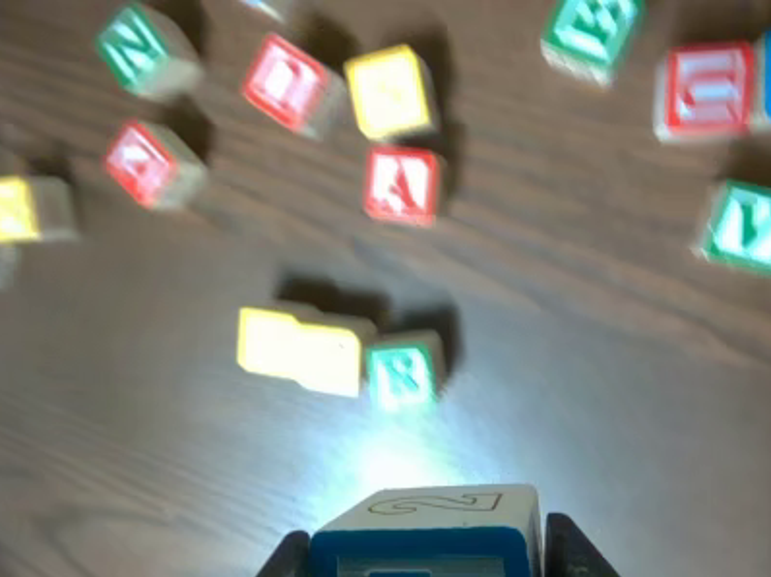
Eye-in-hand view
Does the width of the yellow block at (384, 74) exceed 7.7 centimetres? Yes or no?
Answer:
no
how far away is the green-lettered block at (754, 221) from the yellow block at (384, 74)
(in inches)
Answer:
6.4 inches
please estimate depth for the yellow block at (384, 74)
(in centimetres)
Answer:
26.6 centimetres
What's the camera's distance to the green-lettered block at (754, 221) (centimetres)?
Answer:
24.4 centimetres
